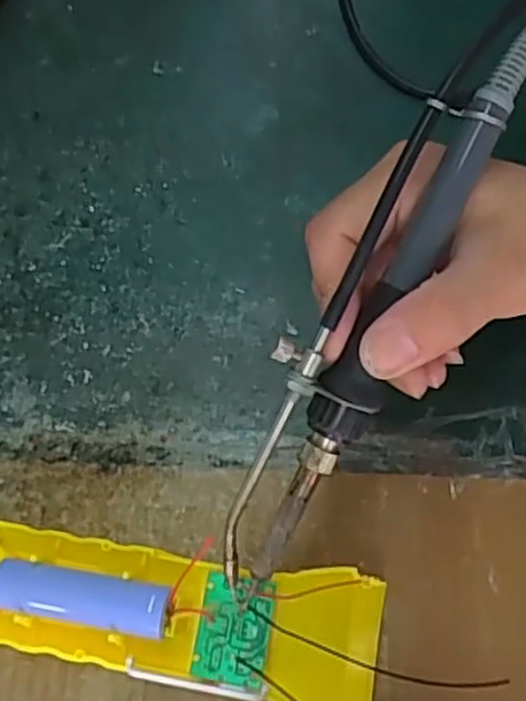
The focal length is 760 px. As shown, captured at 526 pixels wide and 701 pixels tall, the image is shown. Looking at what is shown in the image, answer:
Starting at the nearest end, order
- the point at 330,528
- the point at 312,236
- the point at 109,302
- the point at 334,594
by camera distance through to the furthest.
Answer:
the point at 312,236 → the point at 334,594 → the point at 330,528 → the point at 109,302

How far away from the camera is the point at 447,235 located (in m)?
0.24

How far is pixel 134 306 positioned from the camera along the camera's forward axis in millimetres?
336

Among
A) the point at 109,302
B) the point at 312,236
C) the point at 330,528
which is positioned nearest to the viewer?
the point at 312,236

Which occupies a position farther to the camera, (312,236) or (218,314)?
(218,314)

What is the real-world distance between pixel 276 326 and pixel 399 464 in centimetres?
7.9

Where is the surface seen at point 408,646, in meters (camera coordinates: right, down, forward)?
(0.055, 0.111, 0.293)

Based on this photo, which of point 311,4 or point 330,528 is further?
point 311,4

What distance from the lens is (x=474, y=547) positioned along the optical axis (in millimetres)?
300

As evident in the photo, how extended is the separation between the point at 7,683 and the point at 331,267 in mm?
196

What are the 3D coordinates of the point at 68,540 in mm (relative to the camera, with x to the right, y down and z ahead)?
(-73, 71, 290)

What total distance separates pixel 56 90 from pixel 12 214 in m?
0.07

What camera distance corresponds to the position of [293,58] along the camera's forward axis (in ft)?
1.17

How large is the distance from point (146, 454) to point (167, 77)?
180mm

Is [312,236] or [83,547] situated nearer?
[312,236]

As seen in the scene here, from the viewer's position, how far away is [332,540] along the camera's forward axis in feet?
1.00

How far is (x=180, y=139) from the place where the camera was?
352mm

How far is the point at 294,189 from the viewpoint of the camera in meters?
0.35

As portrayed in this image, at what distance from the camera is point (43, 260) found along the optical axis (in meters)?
0.34

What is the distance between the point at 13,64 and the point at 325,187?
0.16m

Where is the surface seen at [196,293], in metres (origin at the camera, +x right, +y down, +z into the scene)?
(-0.029, -0.026, 0.337)

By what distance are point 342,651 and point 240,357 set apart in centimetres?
12.4

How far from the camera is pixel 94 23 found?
1.198 ft
